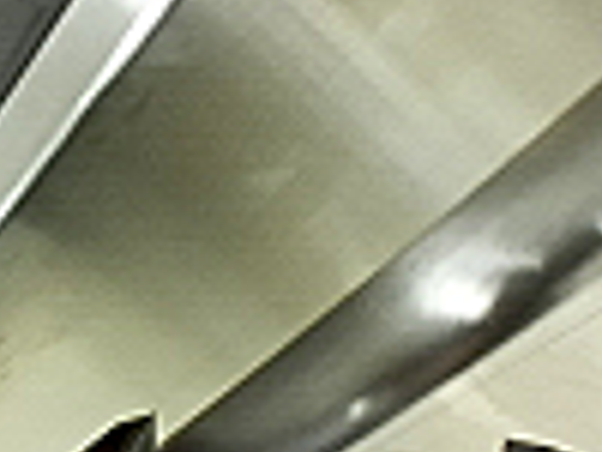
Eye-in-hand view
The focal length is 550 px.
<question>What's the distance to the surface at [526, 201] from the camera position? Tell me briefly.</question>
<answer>The z-distance from the camera to the surface at [526, 201] is 0.126 m.</answer>
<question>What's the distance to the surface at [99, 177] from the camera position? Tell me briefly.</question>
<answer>The z-distance from the camera to the surface at [99, 177] is 0.139 m.</answer>
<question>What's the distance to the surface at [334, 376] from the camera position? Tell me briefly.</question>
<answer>The z-distance from the camera to the surface at [334, 376] is 0.144 m.</answer>
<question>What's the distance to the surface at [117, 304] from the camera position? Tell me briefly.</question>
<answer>The z-distance from the camera to the surface at [117, 304] is 0.170 m.</answer>
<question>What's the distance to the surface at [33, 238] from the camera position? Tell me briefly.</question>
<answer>The z-distance from the camera to the surface at [33, 238] is 0.149 m.</answer>
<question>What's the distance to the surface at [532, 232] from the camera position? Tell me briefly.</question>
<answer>The z-distance from the camera to the surface at [532, 232] is 0.122 m.</answer>
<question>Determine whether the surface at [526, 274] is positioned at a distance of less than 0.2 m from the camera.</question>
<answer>Yes.</answer>
